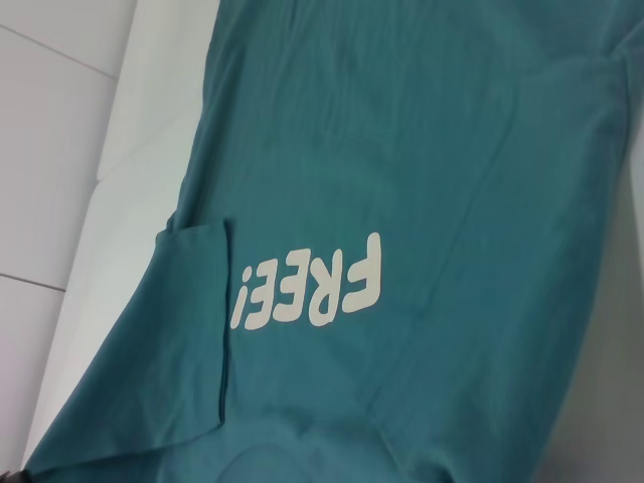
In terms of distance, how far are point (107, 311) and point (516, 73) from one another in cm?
59.8

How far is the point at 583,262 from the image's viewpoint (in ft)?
0.83

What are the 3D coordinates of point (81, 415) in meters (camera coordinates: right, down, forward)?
(-0.190, 0.132, 0.474)

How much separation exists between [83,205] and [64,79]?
0.21 meters

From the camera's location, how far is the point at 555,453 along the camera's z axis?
9.62 inches

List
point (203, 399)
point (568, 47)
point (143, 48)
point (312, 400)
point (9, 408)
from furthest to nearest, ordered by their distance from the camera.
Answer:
point (143, 48) > point (9, 408) > point (203, 399) > point (312, 400) > point (568, 47)

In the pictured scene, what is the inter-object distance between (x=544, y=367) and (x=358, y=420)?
0.11 m

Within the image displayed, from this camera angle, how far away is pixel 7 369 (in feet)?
2.89

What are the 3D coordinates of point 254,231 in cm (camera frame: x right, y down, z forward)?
(-6.0, -0.9, 49.1)

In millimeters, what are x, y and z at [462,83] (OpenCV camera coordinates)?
(76, -91, 349)

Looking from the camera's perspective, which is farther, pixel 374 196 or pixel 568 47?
pixel 374 196

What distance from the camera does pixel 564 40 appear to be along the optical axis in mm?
300

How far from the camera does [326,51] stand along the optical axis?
0.49 m

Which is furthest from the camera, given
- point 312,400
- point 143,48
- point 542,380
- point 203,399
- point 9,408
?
point 143,48

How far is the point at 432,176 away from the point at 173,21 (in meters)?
0.70

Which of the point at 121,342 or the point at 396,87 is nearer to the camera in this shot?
the point at 396,87

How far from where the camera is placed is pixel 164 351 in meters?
0.50

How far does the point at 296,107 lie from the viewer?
503 millimetres

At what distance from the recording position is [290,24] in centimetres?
56.6

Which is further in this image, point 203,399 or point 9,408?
point 9,408

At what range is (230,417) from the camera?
0.42 meters

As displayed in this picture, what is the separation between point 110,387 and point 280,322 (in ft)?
0.55

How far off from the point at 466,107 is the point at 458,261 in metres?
0.09
